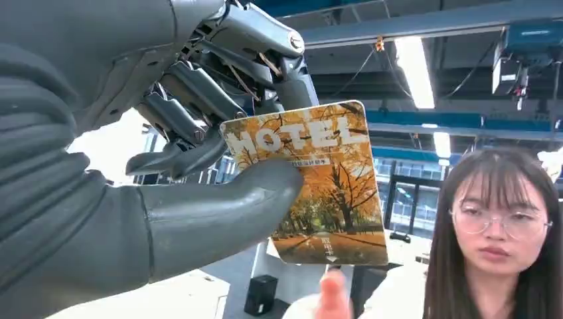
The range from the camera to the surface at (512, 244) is 17.9 in.
